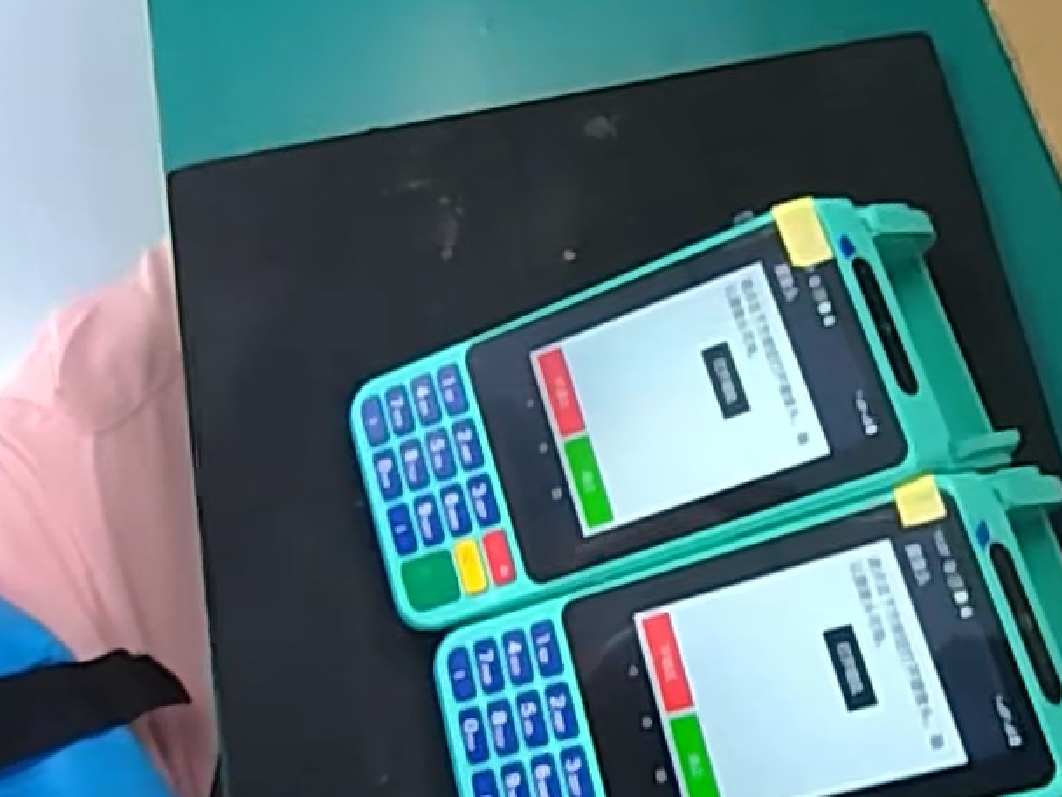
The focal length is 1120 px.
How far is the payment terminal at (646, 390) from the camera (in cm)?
29.7
